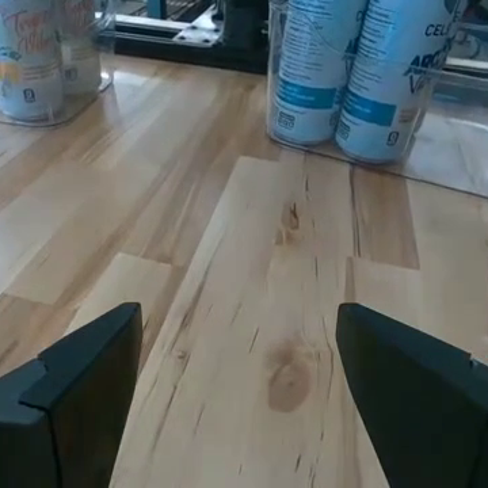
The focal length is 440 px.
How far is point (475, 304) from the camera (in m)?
0.24
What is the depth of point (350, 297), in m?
0.24
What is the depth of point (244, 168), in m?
0.34
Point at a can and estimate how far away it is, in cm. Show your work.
Pixel: (410, 26)
Edges: (353, 64), (429, 85)
Size in pixels = √((429 − 353)² + (85 − 64)²) = 79 px
Actual size ≈ 5.4 cm
Depth = focal length × actual size / size in pixels = 440 × 5.4 / 79 = 30.1 cm
